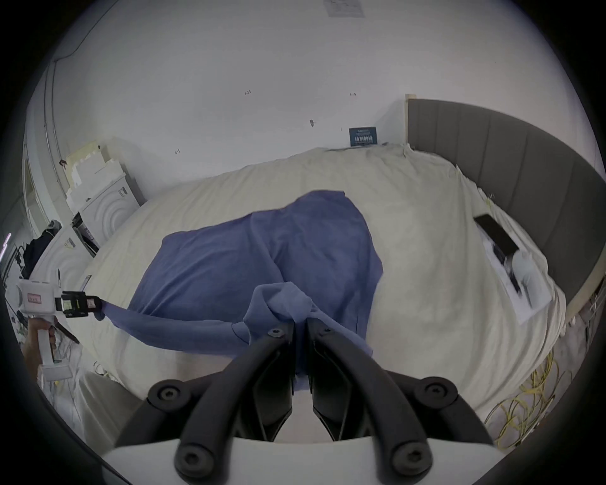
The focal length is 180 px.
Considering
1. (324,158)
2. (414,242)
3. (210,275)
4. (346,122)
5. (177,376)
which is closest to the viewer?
(177,376)

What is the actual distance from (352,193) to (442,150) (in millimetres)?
519

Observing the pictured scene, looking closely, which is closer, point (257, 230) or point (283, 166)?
point (257, 230)

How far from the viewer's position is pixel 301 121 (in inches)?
36.43

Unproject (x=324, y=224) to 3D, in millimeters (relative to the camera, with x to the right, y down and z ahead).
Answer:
(48, -42, 408)

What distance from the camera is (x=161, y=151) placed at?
0.976m

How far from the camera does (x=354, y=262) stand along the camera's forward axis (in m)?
0.325

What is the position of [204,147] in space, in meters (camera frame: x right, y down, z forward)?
(-0.685, -0.660, 1.004)

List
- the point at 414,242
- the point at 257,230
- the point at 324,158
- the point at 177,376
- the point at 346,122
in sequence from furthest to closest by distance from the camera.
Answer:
the point at 346,122 → the point at 324,158 → the point at 257,230 → the point at 414,242 → the point at 177,376

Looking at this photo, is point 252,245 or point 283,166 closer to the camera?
point 252,245

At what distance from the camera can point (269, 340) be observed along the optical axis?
79mm

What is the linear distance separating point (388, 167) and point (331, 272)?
0.535 metres

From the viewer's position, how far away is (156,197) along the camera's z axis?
41.95 inches

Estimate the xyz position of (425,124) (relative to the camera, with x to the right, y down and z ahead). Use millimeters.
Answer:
(599, -582, 618)

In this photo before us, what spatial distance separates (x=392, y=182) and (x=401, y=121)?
761 mm

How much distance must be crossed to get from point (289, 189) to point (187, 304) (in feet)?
1.538

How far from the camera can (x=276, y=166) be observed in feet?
2.829

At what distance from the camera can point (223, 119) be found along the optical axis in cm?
89.1

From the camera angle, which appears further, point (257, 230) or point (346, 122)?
point (346, 122)

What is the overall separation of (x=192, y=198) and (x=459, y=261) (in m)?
1.054

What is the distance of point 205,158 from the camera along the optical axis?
1061 millimetres

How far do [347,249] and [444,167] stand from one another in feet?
1.930

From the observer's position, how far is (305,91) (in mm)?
796
